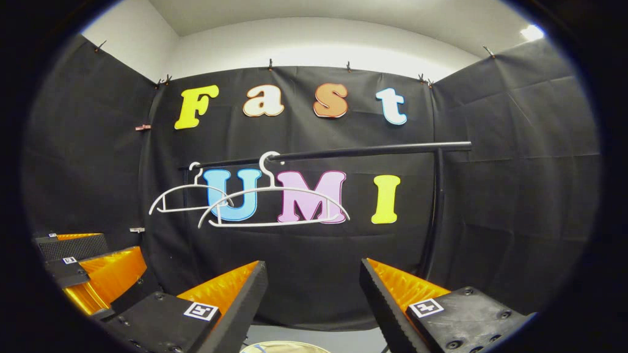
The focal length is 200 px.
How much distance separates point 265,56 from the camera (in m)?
1.159

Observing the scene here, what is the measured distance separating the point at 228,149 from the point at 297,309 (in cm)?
114.4

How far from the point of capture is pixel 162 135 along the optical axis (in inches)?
35.65

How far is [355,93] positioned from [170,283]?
1.836m

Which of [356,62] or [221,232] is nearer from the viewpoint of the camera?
[221,232]

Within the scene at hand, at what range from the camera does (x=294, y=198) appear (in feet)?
3.179

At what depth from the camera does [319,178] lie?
3.262 ft

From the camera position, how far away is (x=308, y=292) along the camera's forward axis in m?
0.950

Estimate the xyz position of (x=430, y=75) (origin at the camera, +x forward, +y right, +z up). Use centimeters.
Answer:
(121.8, 98.0, 95.8)

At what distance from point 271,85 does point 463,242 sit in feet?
4.863

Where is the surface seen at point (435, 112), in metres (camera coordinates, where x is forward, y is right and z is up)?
(1.079, 0.825, 0.494)

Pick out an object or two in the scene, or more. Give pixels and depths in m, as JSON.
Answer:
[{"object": "dark rail", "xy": [339, 152], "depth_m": 0.374}]

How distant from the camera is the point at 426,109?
1081mm

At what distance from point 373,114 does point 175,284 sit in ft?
5.797

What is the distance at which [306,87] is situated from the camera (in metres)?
1.035

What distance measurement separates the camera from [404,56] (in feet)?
4.238

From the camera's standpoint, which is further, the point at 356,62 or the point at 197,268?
the point at 356,62
